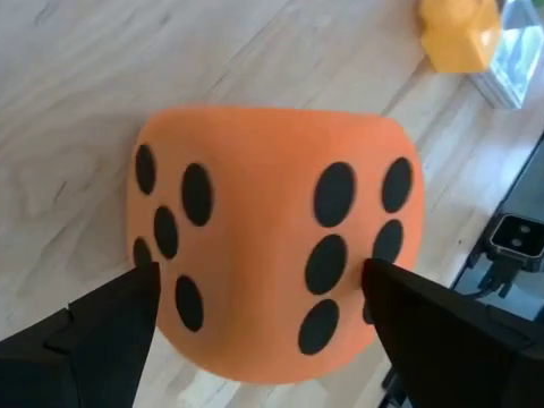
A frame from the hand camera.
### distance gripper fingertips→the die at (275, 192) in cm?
4

